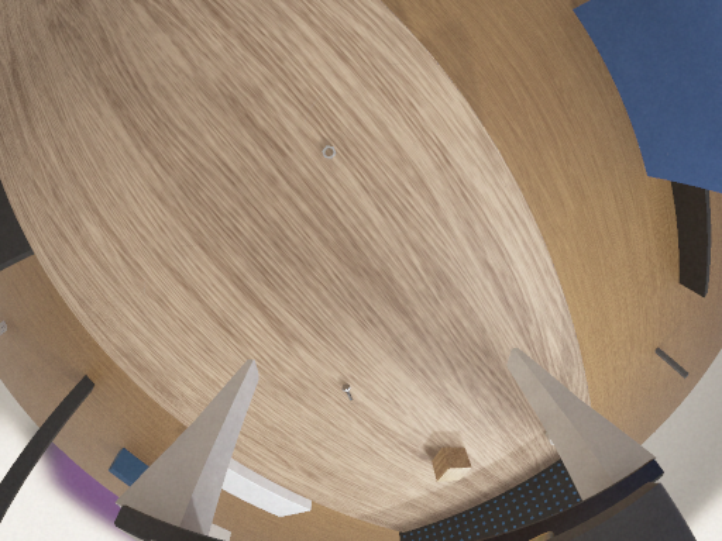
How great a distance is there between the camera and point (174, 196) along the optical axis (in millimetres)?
216

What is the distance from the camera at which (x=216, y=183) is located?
8.47 inches

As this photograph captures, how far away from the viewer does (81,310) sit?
25.2cm

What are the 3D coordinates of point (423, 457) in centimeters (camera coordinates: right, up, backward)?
(9.3, -27.8, -35.7)

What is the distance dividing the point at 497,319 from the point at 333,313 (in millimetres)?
168

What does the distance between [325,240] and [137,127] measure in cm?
21.7

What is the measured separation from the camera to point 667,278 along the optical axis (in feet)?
3.418

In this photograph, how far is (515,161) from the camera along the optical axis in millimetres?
824

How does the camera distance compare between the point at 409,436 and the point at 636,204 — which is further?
the point at 636,204

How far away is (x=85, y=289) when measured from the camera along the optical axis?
242mm

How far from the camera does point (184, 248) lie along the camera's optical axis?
0.233 metres

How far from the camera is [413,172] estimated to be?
0.220 meters

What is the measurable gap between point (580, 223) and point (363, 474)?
1.148m

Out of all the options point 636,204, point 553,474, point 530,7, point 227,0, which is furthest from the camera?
point 636,204

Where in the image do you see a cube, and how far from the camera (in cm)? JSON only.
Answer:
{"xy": [451, 464], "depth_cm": 32.2}

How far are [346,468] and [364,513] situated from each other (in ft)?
0.692

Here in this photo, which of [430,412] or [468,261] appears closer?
[468,261]

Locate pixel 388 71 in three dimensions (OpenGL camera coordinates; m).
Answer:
(0.022, 0.159, -0.189)
